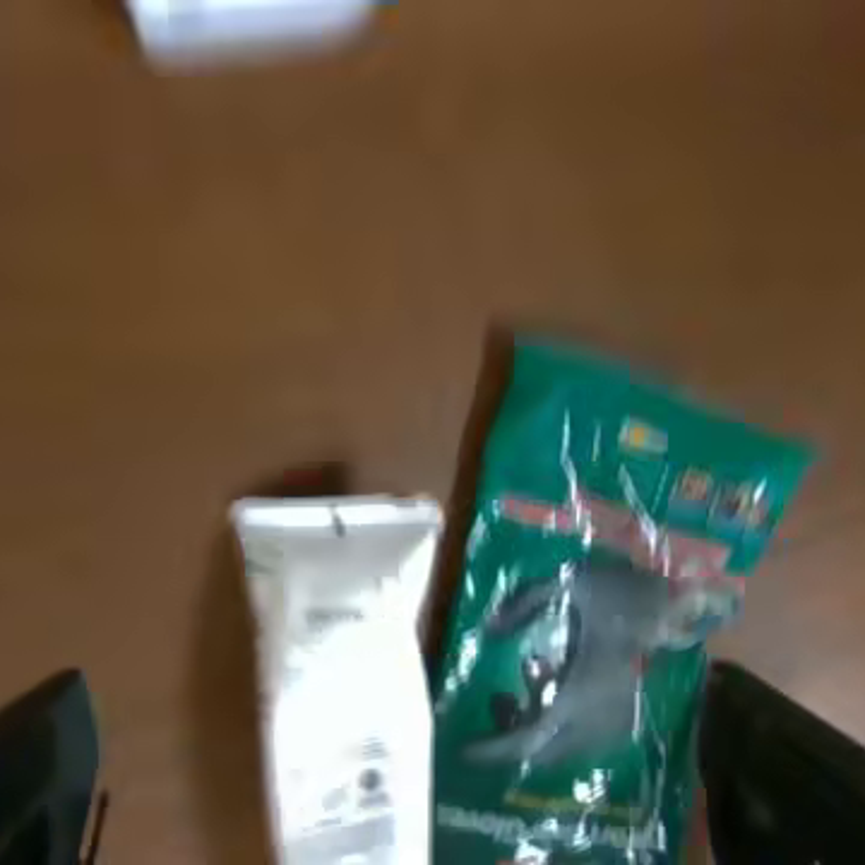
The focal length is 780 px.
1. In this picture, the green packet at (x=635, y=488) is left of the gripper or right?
Right!
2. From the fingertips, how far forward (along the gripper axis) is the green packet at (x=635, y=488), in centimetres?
The green packet at (x=635, y=488): 20.9 cm.
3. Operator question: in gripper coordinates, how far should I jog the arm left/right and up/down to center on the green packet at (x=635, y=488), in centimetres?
You'd move 9.7 cm to the right and 9.0 cm down.
